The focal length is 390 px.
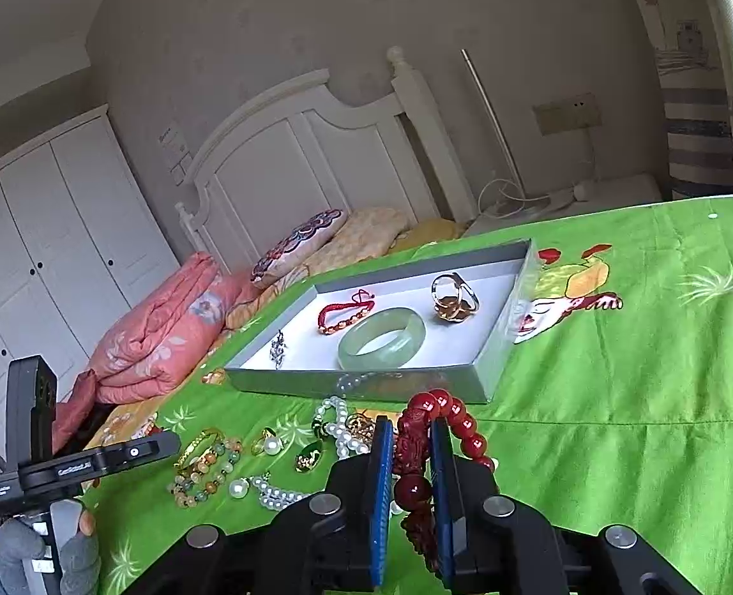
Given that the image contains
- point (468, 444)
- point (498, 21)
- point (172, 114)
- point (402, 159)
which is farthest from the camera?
point (172, 114)

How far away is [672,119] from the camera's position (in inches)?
20.71

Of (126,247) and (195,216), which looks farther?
(126,247)

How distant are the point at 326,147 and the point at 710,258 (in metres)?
1.26

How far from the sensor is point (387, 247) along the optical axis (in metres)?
1.16

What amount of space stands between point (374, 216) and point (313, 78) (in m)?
0.53

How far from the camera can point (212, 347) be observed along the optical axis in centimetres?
129.4

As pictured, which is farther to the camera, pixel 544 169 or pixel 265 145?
pixel 265 145

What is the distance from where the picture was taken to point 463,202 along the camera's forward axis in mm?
1140

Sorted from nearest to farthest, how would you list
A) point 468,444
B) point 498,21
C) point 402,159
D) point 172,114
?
point 468,444 → point 498,21 → point 402,159 → point 172,114

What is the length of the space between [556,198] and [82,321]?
2.40 m

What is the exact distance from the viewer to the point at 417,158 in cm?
116.9

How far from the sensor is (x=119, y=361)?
115.9 centimetres

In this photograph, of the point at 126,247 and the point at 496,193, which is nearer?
the point at 496,193

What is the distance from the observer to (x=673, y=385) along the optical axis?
15.4cm

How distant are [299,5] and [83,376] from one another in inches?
61.72

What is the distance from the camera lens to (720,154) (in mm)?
451

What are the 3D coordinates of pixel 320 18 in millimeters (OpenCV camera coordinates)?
(-179, -936, 1071)

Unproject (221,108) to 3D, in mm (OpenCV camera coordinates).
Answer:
(-652, -834, 1512)

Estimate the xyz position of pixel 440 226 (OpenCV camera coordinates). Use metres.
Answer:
(0.215, -0.213, 1.143)

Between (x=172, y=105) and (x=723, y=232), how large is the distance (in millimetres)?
2147

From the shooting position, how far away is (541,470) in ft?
0.53

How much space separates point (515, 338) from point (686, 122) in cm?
63.4
